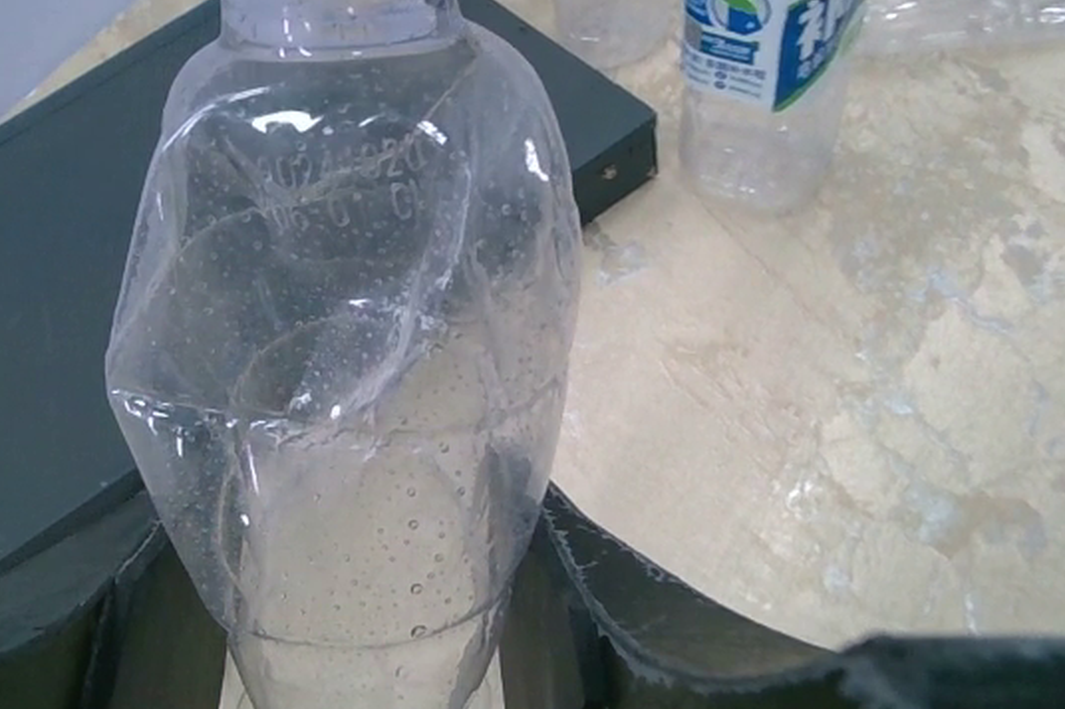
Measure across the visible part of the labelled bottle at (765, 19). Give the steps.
True span ≈ 6.7 cm
Edges: (682, 8), (857, 33)
Span in the image = √((857 − 682)² + (33 − 8)²) = 177 px
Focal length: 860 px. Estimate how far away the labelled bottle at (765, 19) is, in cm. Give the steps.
Distance from the camera = focal length × true span ÷ span in the image = 860 × 6.7 ÷ 177 = 32.6 cm
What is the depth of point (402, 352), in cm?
8.2
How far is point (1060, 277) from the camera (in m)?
0.357
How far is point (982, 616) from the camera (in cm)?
29.7
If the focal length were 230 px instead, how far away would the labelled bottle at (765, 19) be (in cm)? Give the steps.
Distance from the camera = focal length × true span ÷ span in the image = 230 × 6.7 ÷ 177 = 8.7 cm
